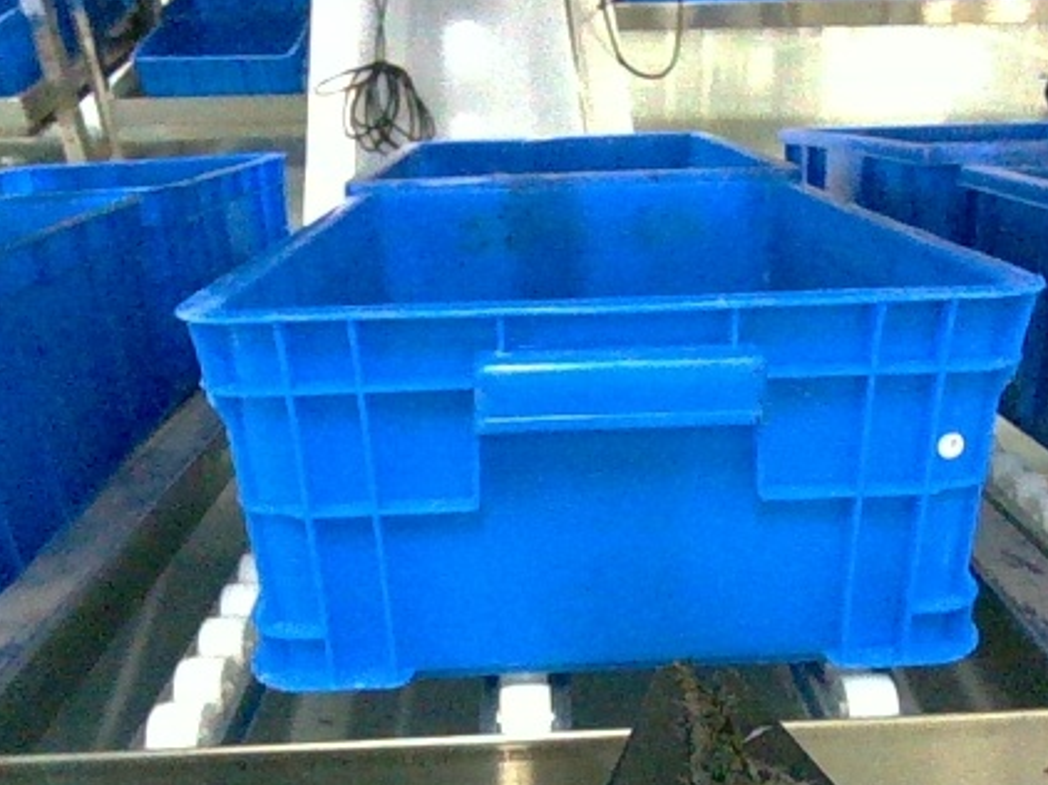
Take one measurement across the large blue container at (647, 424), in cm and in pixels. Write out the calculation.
Physical size ≈ 28.2 cm
Endpoints: (232, 443), (994, 409)
Size in pixels = sqrt((994 - 232)^2 + (443 - 409)^2) = 763 px
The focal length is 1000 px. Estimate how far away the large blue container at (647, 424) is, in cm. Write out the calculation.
Distance from the camera = focal length * physical size / size in pixels = 1000 * 28.2 / 763 = 37.0 cm
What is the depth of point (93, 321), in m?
0.64
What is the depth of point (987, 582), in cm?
46.7
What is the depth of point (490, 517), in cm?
39.2
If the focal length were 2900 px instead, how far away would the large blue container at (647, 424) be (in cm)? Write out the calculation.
Distance from the camera = focal length * physical size / size in pixels = 2900 * 28.2 / 763 = 107.2 cm
